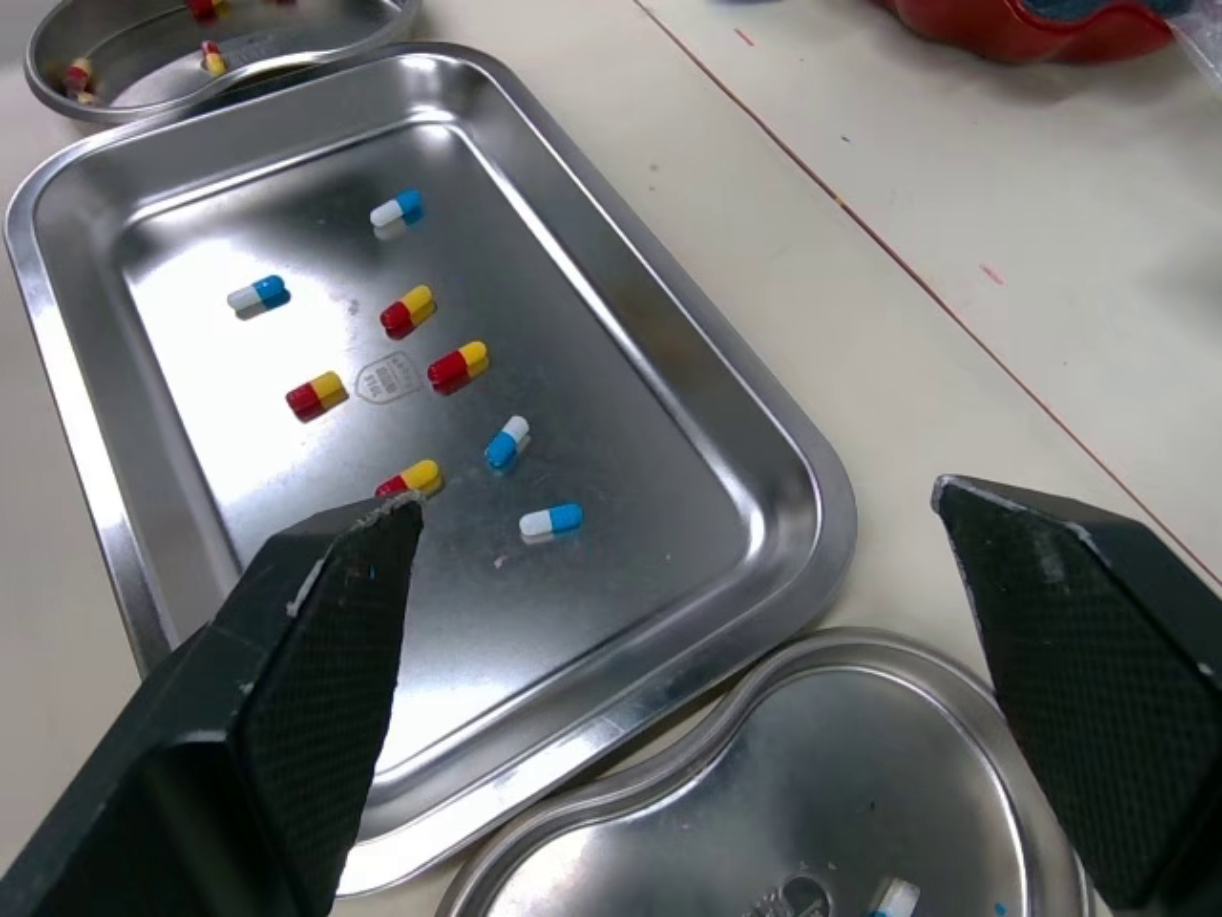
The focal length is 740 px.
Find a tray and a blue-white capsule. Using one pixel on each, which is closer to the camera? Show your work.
Tray: at (545, 650), depth: about 23.0 cm
Blue-white capsule: at (503, 449), depth: about 25.8 cm
Compare the depths: 23.0 < 25.8
Closer: tray
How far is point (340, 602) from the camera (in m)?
0.074
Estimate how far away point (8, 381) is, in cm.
26.5
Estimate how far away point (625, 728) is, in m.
0.199
